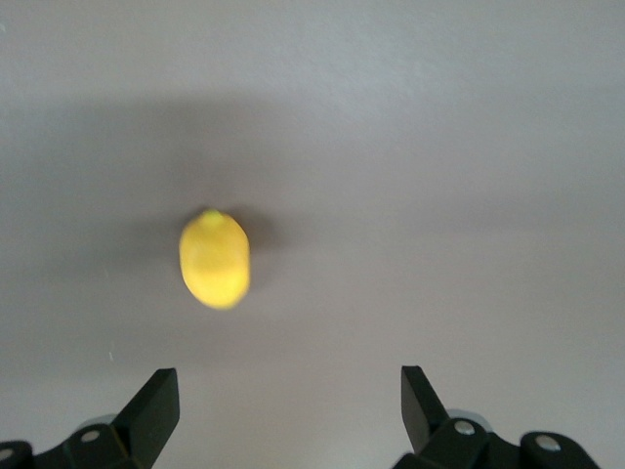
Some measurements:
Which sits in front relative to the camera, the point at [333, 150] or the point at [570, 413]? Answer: The nearer one is the point at [333, 150].
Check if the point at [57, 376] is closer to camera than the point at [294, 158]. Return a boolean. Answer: false
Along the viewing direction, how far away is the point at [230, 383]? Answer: About 42.8 cm from the camera.
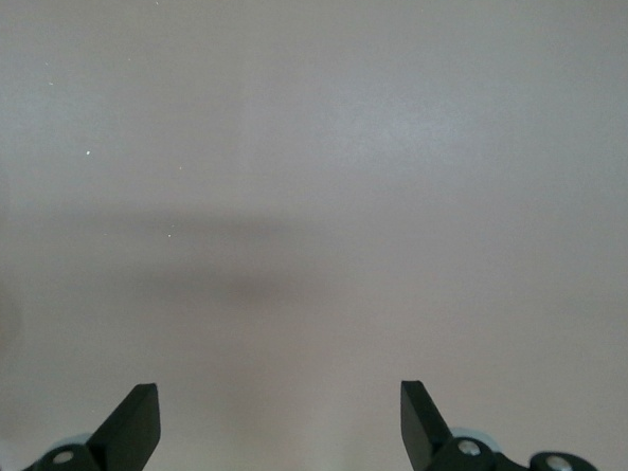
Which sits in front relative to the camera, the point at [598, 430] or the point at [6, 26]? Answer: The nearer one is the point at [6, 26].
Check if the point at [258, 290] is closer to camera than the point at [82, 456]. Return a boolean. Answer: false
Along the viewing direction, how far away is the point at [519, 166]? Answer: About 55.7 cm from the camera.
